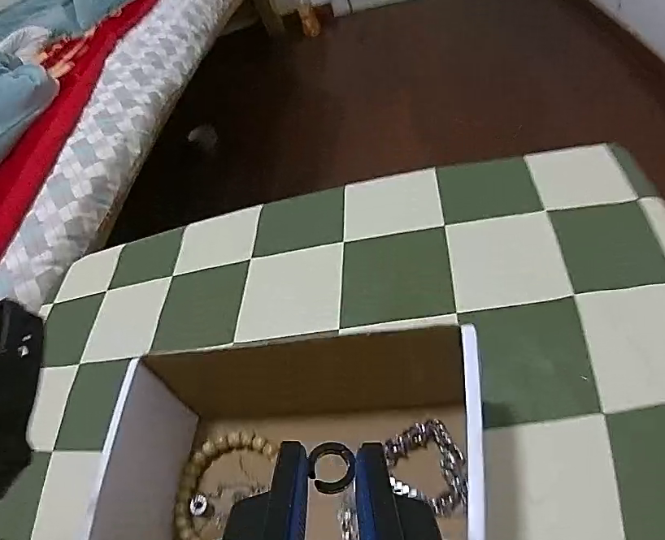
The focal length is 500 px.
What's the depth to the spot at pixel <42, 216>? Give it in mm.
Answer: 569 mm
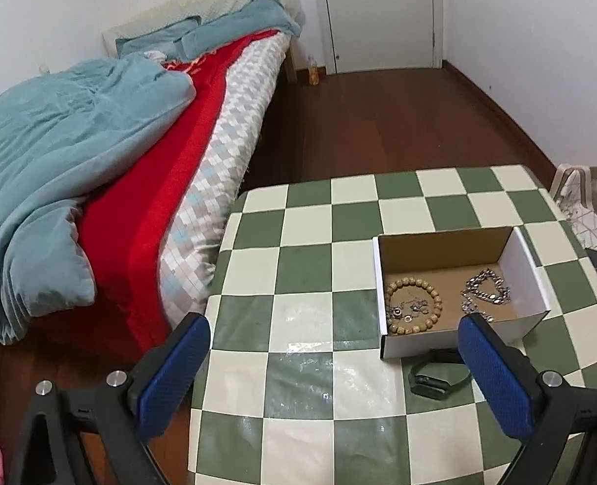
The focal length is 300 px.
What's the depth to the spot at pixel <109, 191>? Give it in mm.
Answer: 541 mm
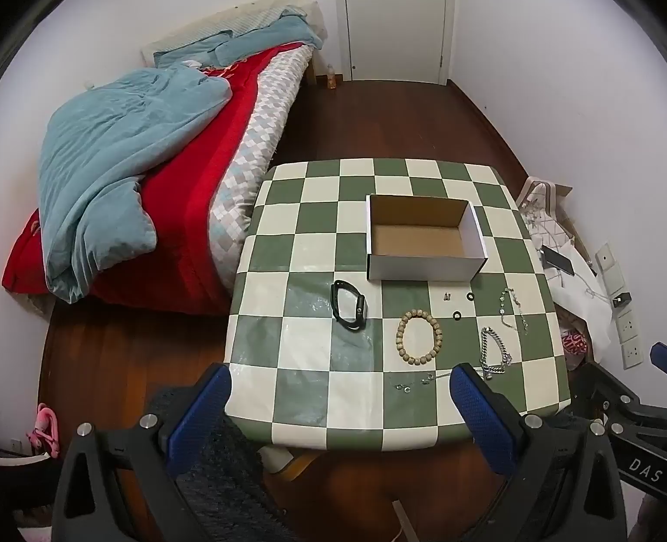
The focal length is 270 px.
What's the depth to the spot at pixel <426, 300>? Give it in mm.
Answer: 393 mm
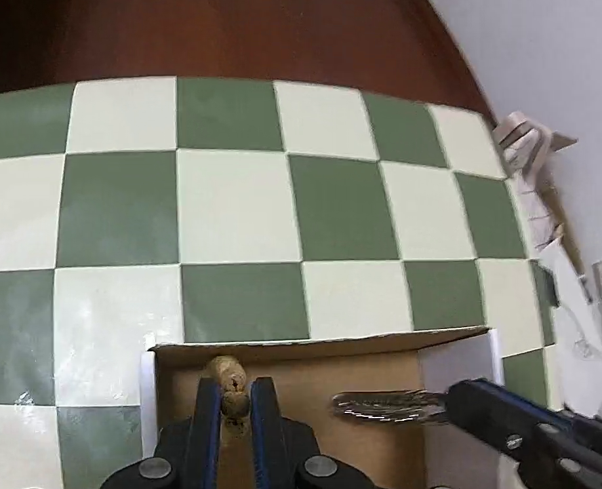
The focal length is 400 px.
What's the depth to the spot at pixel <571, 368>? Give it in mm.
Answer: 576 mm
